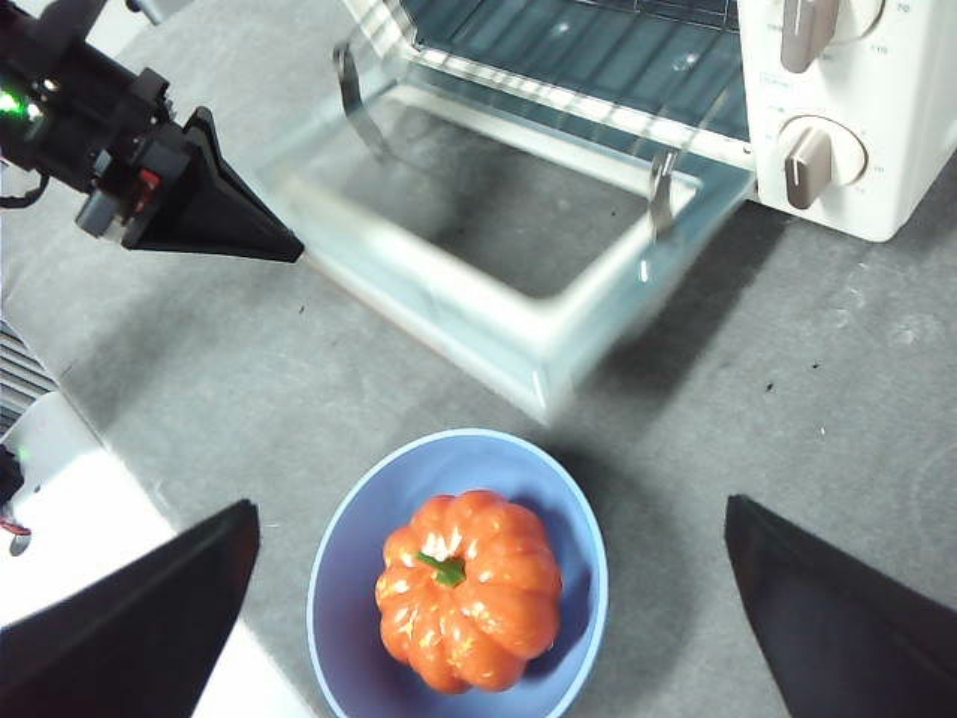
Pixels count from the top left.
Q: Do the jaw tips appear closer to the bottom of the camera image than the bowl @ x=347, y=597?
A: No.
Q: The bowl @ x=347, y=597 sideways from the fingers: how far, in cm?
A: Probably 6.6 cm to the left.
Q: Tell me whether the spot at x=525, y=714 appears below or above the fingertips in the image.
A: The spot at x=525, y=714 appears below the fingertips in the image.
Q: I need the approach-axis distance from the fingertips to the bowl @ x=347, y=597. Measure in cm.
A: The bowl @ x=347, y=597 is 14.5 cm ahead.
